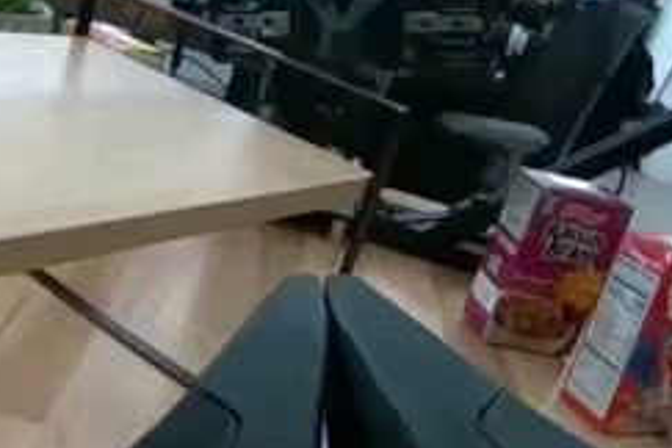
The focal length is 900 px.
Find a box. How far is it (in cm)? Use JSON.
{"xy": [560, 228], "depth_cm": 61.5}
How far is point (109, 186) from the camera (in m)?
0.295
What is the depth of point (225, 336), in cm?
54.0
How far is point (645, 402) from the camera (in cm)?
56.3
